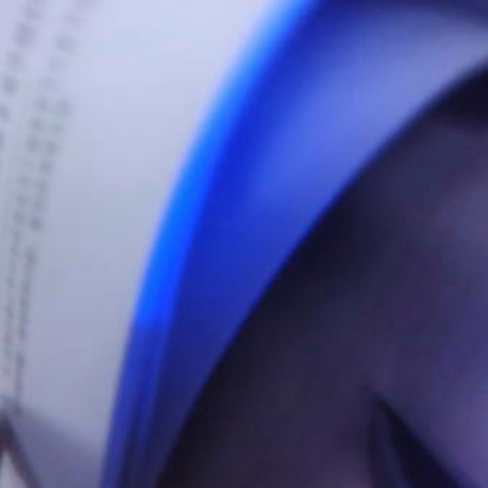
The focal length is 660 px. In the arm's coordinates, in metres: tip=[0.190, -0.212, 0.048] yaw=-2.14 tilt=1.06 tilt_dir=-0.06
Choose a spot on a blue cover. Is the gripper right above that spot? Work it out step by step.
Blue cover: at (248, 230)
Going straight down, the gripper lands at: (179, 423)
Offset right in the picture ~ 0.025 m
Offset up in the picture ~ 0.022 m
Picture right, in the arm's axes = (cos(yaw), sin(yaw)) = (cos(-2.14), sin(-2.14)) = (-0.539, -0.842)
Picture up, in the arm's axes = (-sin(yaw), cos(yaw)) = (0.842, -0.539)
Move = offset right * picture right + offset up * picture up = 0.025 * (-0.539, -0.842) + 0.022 * (0.842, -0.539) = (0.005, -0.033) m
Goal = tip + move = (0.190, -0.212) + (0.005, -0.033) = (0.195, -0.245) m
Length of the move = sqrt(0.005**2 + (-0.033)**2) = 0.033 m
Lined up (within 0.02 m)? 0.033 >= 0.02, so no
